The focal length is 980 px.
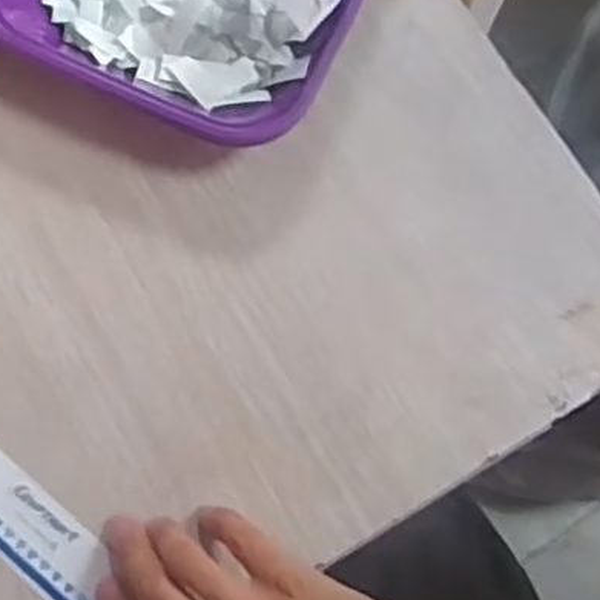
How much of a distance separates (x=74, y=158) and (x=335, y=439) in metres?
0.194

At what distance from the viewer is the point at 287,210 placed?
1.653ft

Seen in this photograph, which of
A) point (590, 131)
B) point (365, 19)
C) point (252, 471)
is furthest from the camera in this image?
point (590, 131)

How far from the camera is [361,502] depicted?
466 millimetres

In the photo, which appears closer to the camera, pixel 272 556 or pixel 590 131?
pixel 272 556

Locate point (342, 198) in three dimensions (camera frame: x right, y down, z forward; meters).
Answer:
(0.022, -0.053, 0.508)

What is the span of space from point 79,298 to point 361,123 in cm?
17.5

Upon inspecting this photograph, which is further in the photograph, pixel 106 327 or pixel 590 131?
pixel 590 131

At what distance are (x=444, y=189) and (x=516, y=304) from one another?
69mm

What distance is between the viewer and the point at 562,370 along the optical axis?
0.497 metres

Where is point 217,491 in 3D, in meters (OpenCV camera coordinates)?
(-0.040, 0.091, 0.464)

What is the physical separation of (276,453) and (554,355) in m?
0.148

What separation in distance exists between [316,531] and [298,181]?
176 millimetres

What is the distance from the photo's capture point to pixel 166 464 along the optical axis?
18.34 inches

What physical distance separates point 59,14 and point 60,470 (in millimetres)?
234

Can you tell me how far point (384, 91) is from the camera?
1.726 ft

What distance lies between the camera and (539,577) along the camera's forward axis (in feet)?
4.400

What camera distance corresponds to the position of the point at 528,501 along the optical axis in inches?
47.94

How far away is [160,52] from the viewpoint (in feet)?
1.630

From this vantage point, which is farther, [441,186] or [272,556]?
[441,186]

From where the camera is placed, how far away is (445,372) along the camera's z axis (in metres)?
0.493

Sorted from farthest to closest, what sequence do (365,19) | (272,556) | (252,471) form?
(365,19)
(252,471)
(272,556)

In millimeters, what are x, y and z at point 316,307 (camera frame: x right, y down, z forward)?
(8, 4, 492)
